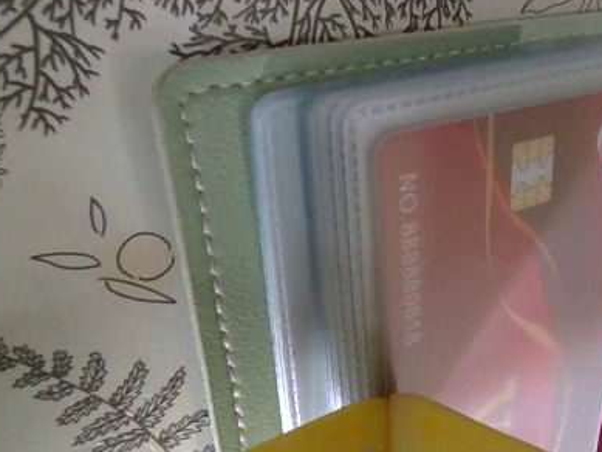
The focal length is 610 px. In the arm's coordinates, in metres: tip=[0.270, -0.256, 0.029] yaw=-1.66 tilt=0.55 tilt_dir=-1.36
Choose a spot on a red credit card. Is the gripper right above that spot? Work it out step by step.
Red credit card: pixel (499, 284)
Spot straight below the gripper: (348, 381)
Gap right in the picture ≈ 0.020 m
Gap up in the picture ≈ 0.020 m
Picture right, in the arm's axes = (cos(yaw), sin(yaw)) = (cos(-1.66), sin(-1.66)) = (-0.089, -0.996)
Picture up, in the arm's axes = (-sin(yaw), cos(yaw)) = (0.996, -0.089)
Move = gap right · picture right + gap up · picture up = 0.020 · (-0.089, -0.996) + 0.020 · (0.996, -0.089) = (0.018, -0.022) m
New position = tip + move = (0.270, -0.256) + (0.018, -0.022) = (0.288, -0.278) m
Length of the move = √(0.018² + (-0.022)²) = 0.028 m
Lined up (within 0.02 m)? 0.028 ≥ 0.02, so no
